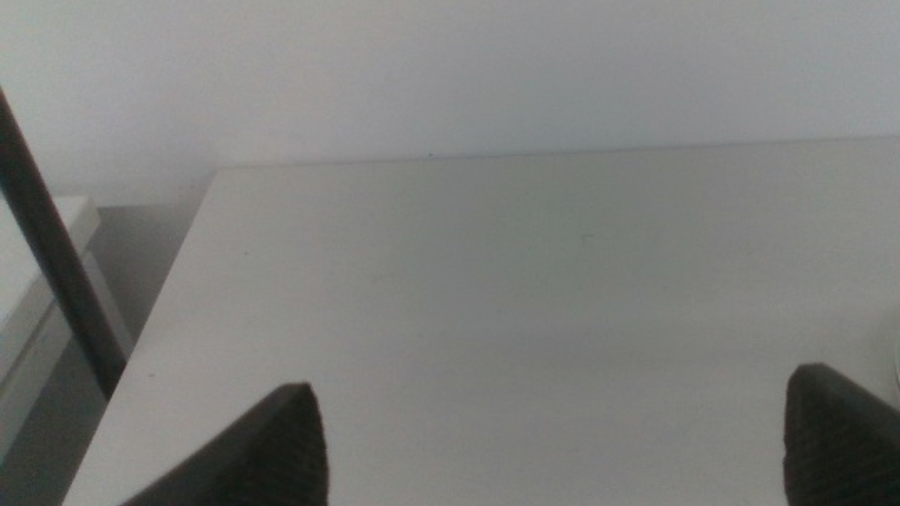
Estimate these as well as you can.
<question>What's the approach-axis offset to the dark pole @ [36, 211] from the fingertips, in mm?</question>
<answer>Around 265 mm</answer>
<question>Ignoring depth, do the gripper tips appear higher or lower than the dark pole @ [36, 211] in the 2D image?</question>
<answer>Lower</answer>
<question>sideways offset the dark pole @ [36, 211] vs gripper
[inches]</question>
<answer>Left 10.1 in</answer>
